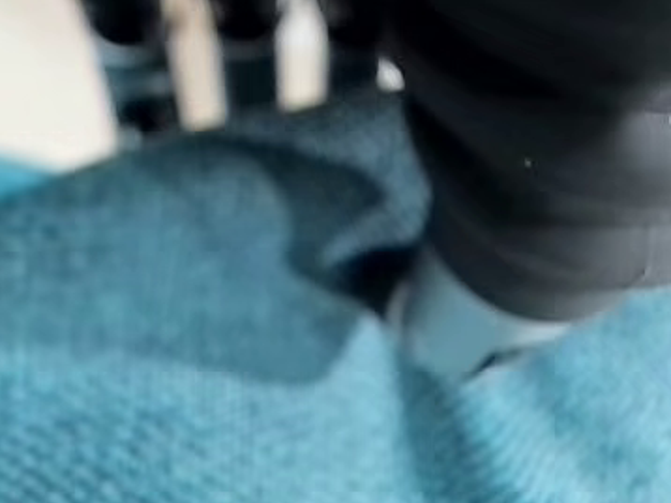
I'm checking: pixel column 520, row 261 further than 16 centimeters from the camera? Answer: no
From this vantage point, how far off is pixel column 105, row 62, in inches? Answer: Around 4.6 inches.
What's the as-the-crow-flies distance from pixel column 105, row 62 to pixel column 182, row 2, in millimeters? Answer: 20 millimeters or so.
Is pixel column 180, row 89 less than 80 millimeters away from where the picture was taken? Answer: no
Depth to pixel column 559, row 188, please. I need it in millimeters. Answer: Estimated at 64 millimeters.
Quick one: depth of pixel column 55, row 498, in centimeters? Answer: Its depth is about 7.7 centimeters.
